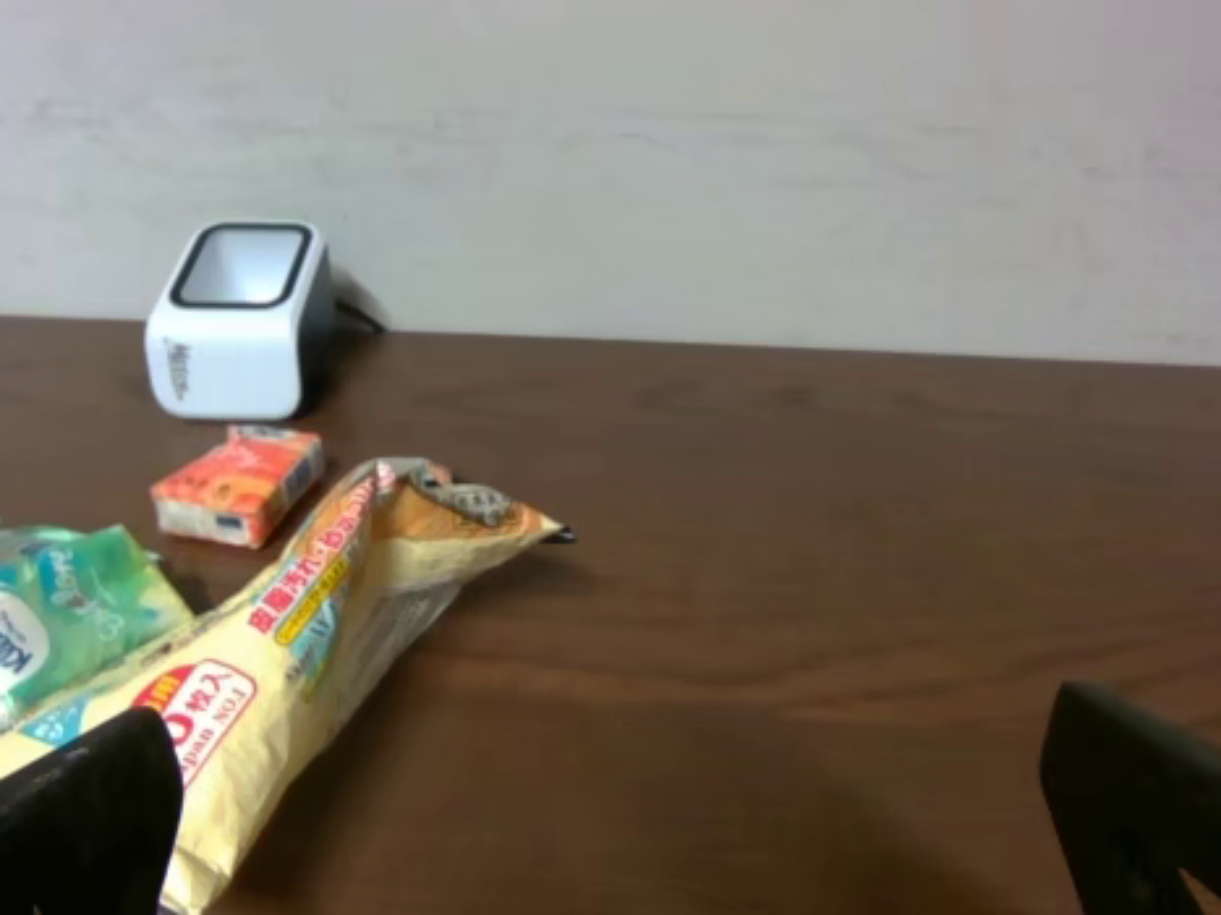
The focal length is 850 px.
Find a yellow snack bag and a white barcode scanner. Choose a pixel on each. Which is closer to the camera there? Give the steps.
Yellow snack bag: at (254, 681), depth ≈ 23.4 cm
White barcode scanner: at (244, 309), depth ≈ 47.7 cm
Compare the depths: 23.4 < 47.7
Answer: yellow snack bag
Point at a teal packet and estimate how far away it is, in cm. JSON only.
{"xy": [35, 623], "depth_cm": 28.2}
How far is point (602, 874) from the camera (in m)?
0.260
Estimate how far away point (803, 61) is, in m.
0.514
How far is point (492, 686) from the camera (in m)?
0.325
